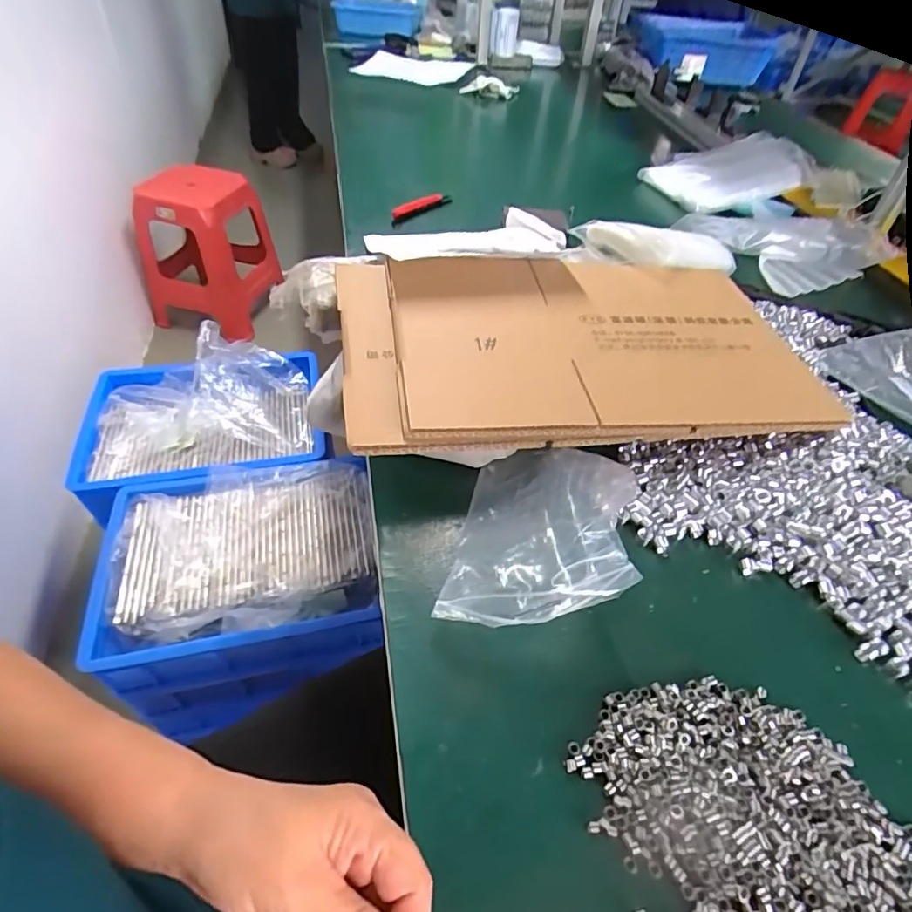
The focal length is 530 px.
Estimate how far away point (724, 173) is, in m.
0.88
